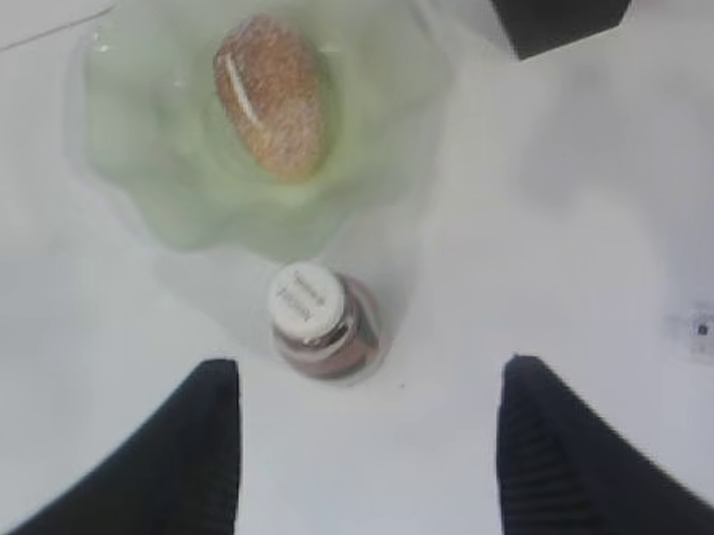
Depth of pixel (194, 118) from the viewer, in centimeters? 52.0 cm
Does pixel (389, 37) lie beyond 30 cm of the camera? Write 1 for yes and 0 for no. 1
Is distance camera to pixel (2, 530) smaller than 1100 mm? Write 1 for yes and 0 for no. 1
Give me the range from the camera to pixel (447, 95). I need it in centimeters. 51.3 cm
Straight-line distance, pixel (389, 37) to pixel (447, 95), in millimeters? 57 mm
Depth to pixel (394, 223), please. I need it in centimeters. 49.8 cm
